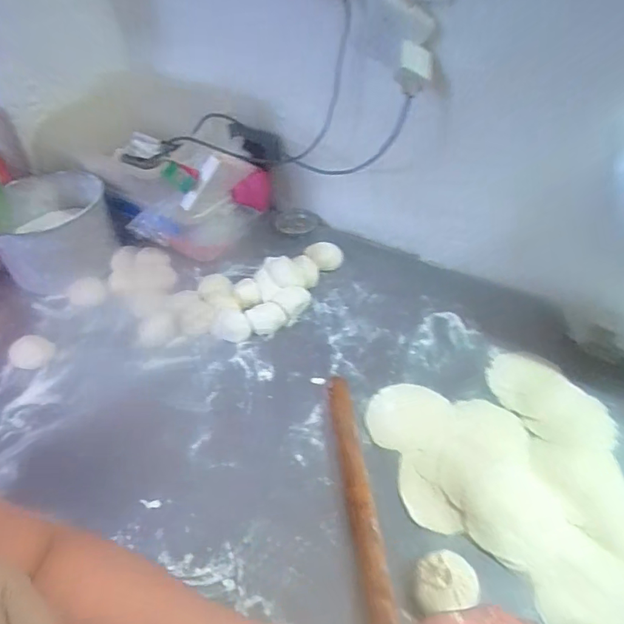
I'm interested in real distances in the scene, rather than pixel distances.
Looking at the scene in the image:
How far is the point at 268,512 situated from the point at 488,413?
0.32 meters

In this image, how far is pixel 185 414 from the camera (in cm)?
66.8

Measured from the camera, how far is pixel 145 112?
108.2 centimetres

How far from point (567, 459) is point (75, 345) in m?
0.75

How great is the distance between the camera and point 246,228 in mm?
932

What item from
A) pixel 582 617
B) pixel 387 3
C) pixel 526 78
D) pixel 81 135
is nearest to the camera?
pixel 582 617

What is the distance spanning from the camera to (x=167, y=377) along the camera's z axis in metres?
0.72

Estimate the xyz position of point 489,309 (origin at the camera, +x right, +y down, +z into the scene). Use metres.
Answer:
(0.292, -0.003, 0.763)

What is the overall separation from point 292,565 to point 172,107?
0.93 m

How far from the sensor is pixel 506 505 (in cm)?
54.2

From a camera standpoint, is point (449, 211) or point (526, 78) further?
point (449, 211)

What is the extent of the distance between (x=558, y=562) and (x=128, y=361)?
640 millimetres

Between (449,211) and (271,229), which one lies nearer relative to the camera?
(449,211)

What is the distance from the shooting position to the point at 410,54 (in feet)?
1.97

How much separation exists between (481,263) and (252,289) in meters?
0.41

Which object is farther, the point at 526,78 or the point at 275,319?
the point at 275,319

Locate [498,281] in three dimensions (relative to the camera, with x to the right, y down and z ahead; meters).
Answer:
(0.321, -0.052, 0.798)

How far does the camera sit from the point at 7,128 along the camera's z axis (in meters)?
0.89

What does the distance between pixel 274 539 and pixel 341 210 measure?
64.5cm

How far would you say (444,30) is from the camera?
0.59 m

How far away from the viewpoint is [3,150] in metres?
0.92

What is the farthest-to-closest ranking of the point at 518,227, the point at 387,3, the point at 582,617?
the point at 518,227 > the point at 387,3 > the point at 582,617

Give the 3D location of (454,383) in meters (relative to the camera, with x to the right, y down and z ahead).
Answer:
(0.210, 0.105, 0.679)
